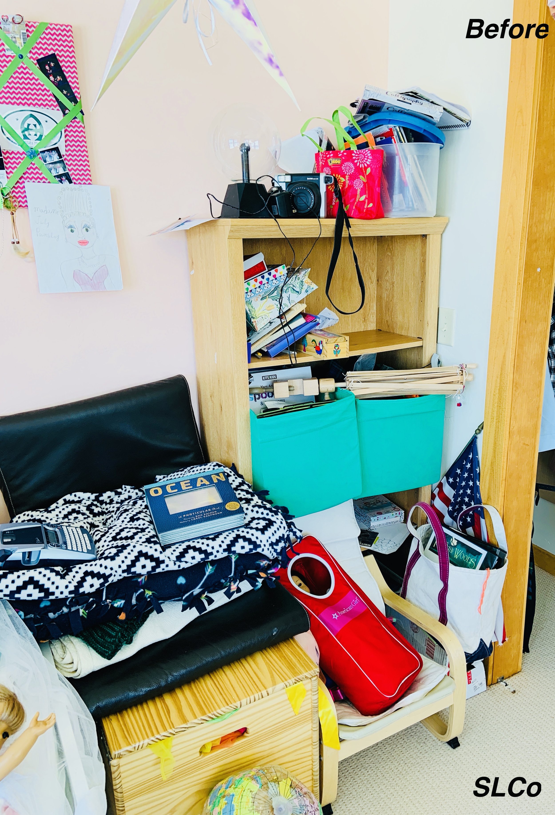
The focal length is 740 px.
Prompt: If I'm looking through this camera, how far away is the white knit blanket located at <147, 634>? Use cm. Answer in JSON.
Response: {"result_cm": 163.8}

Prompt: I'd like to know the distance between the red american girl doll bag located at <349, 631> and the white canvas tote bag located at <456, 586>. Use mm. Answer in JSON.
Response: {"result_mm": 318}

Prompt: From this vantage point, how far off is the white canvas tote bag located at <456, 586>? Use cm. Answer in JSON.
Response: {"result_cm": 197.6}

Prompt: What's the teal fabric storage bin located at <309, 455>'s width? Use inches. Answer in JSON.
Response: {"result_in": 12.9}

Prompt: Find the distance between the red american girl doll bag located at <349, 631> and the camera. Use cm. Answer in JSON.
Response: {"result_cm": 189.7}

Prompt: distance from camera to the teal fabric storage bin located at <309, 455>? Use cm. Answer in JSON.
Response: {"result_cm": 202.2}

